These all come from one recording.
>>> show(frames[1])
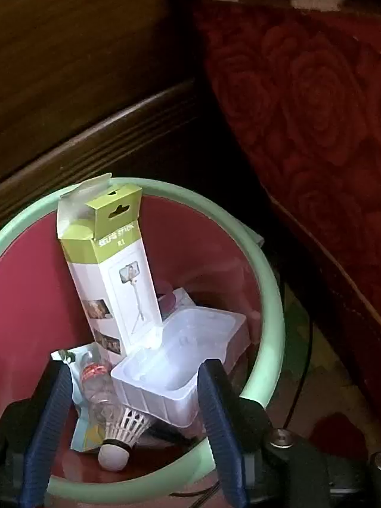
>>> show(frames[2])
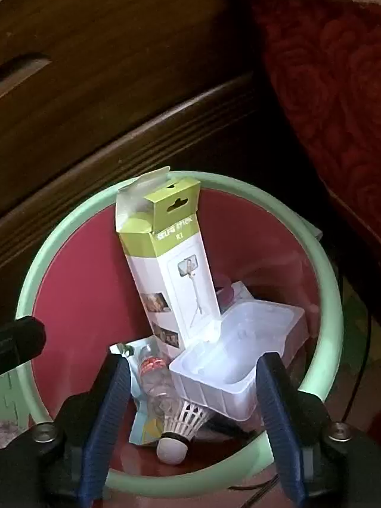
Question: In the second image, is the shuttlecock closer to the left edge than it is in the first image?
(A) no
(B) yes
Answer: (A) no

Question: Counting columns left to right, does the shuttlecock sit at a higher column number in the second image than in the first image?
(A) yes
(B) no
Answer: (A) yes

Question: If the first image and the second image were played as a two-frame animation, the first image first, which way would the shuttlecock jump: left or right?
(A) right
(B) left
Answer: (A) right

